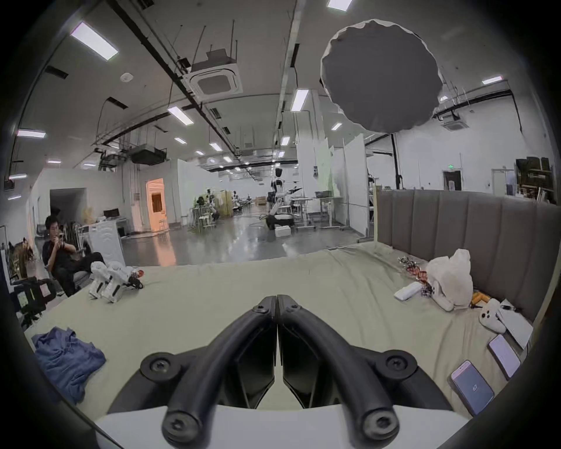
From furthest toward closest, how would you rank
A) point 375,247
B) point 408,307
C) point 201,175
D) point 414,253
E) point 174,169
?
1. point 201,175
2. point 174,169
3. point 375,247
4. point 414,253
5. point 408,307

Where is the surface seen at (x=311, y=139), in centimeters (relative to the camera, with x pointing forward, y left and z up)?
(551.6, -113.5, 314.3)

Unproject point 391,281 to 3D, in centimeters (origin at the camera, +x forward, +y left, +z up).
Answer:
(54.1, -43.8, -22.2)

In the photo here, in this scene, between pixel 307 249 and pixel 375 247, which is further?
pixel 307 249

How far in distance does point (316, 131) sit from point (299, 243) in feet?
15.284

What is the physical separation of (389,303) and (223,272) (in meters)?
0.760

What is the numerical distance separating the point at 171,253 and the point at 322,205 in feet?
13.218

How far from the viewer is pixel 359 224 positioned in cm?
282.5

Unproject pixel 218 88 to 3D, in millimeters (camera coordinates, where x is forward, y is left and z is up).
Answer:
(2457, 1266, 2771)

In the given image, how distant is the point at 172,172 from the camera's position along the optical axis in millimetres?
5777

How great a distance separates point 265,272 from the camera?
0.794 meters

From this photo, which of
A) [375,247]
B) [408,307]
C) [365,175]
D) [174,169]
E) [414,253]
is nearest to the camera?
[408,307]

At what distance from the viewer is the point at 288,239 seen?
321.8 centimetres

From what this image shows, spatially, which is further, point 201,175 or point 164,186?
point 201,175

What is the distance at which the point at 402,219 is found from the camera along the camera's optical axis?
2.466 ft

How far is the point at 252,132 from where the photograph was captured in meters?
7.009

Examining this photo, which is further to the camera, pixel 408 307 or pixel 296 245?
pixel 296 245

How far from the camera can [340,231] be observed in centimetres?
331.1

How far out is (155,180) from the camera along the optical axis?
5767mm

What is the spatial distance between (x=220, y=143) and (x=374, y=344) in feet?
26.926

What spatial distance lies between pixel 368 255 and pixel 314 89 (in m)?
6.521

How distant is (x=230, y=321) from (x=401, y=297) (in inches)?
22.05

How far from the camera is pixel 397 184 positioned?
1.165 m
